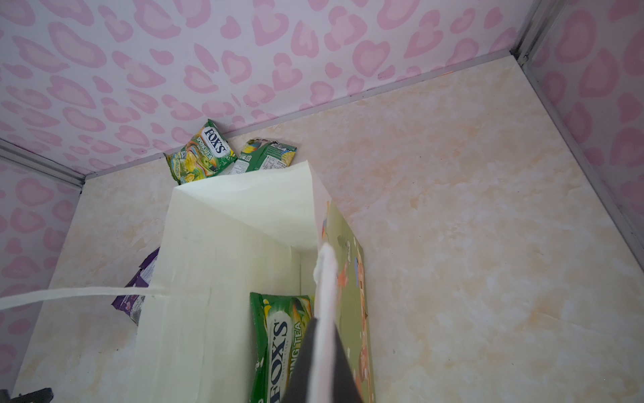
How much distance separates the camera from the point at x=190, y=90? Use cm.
48 cm.
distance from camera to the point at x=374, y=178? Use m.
The camera is 0.42 m from the point at x=374, y=178.
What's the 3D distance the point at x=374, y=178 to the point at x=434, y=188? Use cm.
The distance is about 10 cm.
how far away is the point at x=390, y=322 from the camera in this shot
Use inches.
13 in or so.
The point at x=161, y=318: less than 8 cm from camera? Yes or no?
No.
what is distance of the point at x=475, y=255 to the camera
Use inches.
Roughly 13 in.
